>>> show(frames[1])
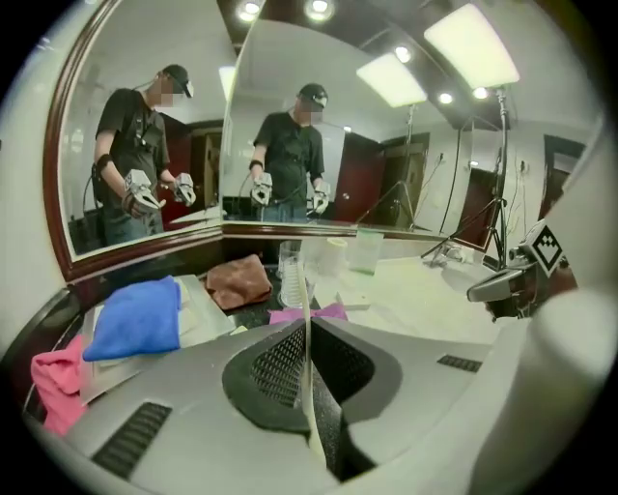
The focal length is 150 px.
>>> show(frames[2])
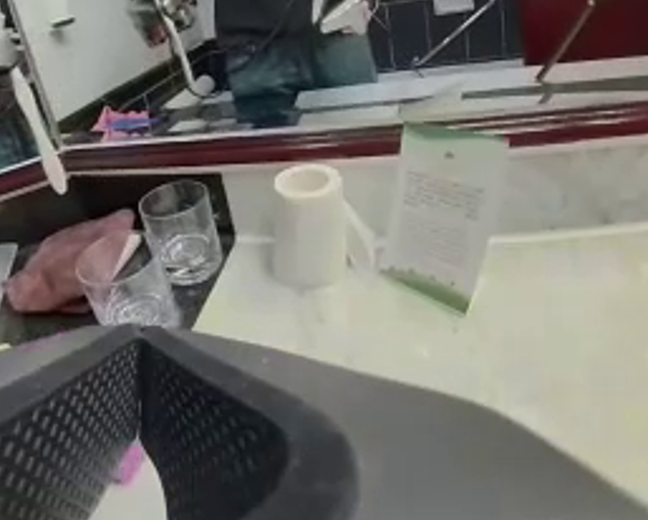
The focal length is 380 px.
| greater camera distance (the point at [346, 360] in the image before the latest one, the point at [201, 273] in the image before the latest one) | The point at [201, 273] in the image before the latest one. |
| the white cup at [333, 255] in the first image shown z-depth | 0.429 m. |
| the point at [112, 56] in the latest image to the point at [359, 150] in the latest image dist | 0.924 m. |
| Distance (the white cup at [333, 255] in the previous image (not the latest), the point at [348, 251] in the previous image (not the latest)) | 0.098 m. |
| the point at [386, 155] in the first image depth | 1.783 m. |
